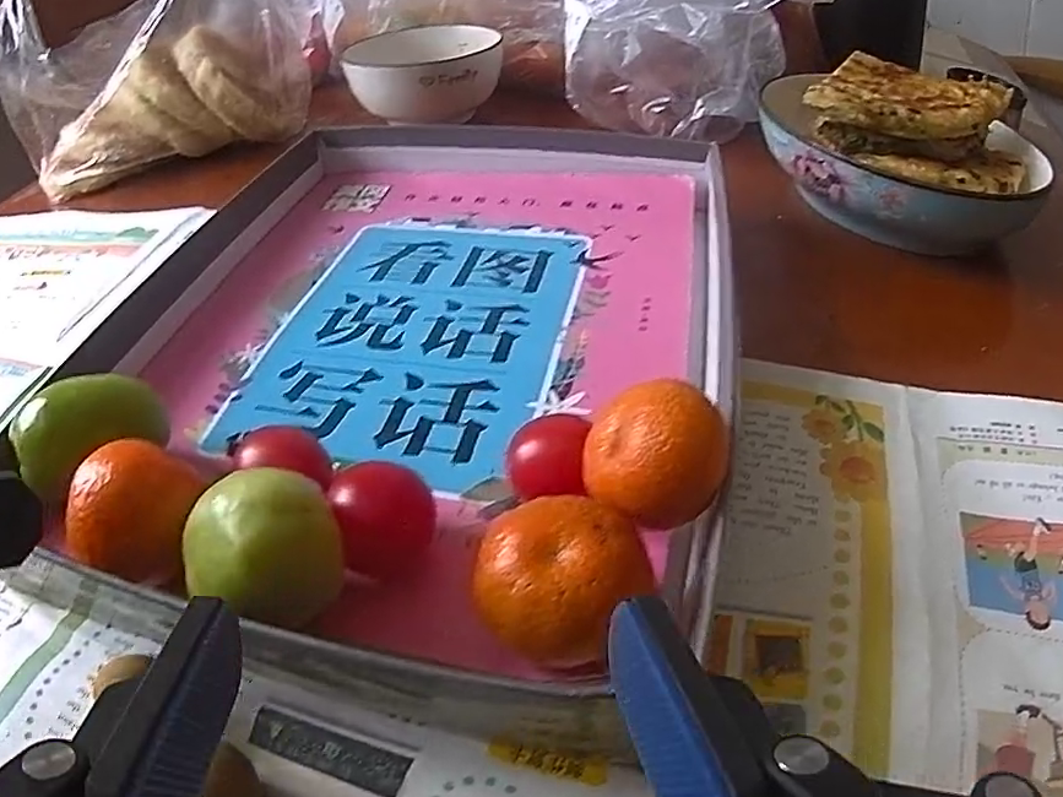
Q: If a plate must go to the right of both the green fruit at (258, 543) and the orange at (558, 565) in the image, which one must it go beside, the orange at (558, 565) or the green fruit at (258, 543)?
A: the orange
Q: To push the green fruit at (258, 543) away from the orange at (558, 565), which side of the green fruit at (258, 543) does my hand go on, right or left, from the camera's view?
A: right
